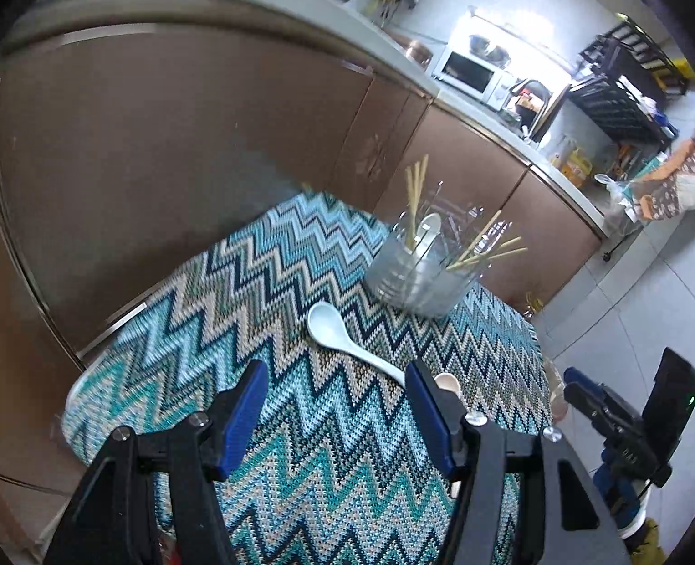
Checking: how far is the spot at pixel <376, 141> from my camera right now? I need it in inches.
27.4

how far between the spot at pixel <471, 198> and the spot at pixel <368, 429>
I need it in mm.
1026

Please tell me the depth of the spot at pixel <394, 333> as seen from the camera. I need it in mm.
362

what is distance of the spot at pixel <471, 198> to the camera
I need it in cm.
101.9

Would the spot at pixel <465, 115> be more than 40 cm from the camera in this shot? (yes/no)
Yes.

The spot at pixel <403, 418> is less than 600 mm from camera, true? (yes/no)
Yes.

